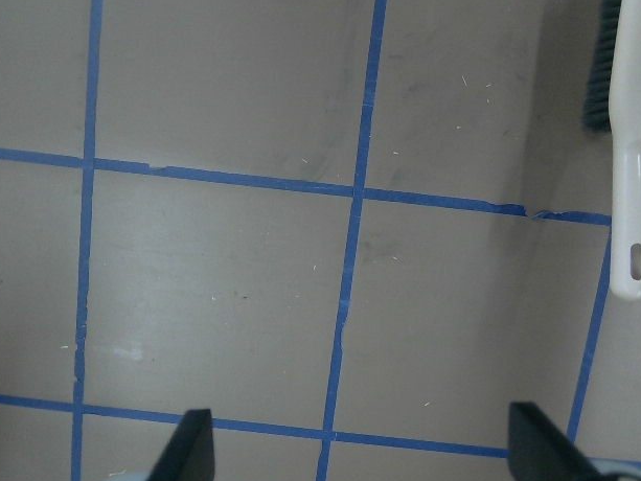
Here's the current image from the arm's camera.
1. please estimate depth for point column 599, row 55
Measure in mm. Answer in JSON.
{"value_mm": 415}
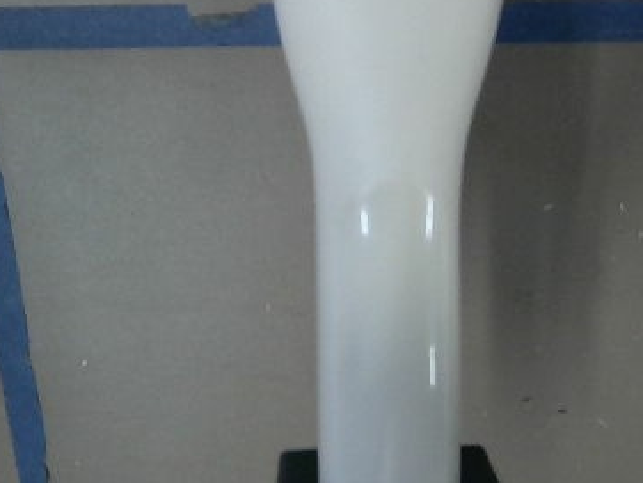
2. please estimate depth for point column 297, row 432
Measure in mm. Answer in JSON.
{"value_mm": 239}
